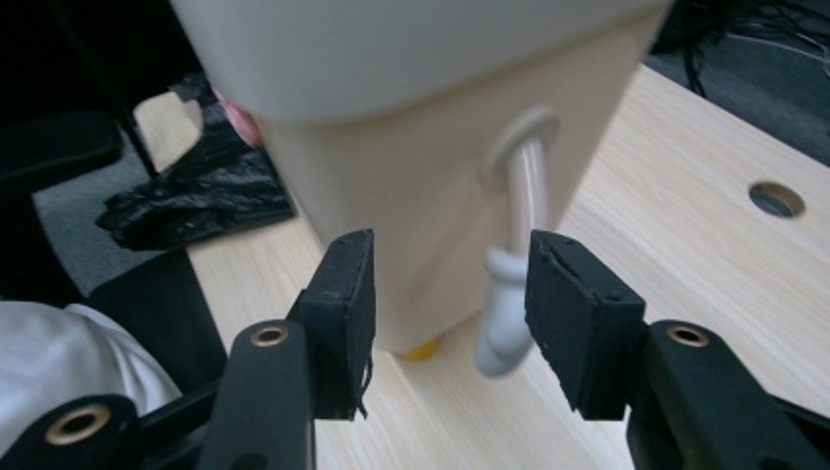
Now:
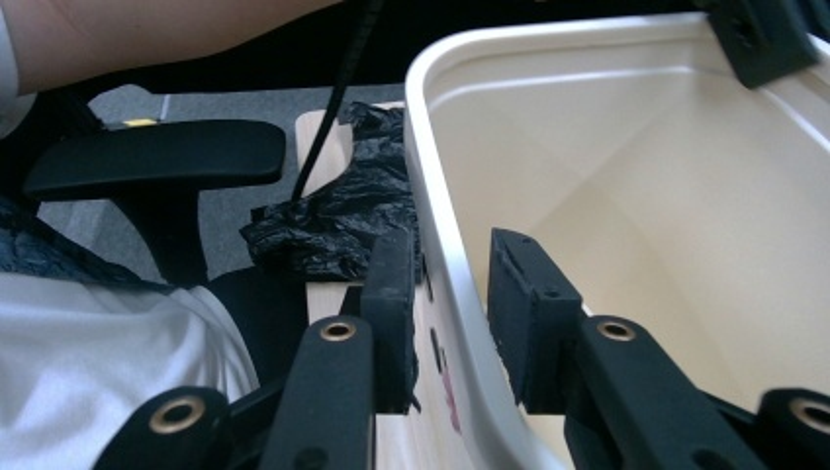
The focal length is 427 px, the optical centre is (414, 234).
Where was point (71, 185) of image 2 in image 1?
out of view
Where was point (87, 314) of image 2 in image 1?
out of view
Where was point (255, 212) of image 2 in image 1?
[109, 202]
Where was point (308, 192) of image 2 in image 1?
[163, 166]
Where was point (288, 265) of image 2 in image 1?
[163, 239]
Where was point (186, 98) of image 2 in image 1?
hidden
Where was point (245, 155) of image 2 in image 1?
[74, 142]
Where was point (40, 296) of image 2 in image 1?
out of view
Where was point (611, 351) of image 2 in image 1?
on the gripper
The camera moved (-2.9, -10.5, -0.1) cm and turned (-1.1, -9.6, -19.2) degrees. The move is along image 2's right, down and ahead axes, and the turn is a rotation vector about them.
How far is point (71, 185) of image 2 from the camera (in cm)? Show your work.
In image 1: out of view, so can't triangulate
Depth ≈ 43.1 cm
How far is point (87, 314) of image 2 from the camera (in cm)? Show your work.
In image 1: out of view, so can't triangulate
Depth ≈ 30.0 cm
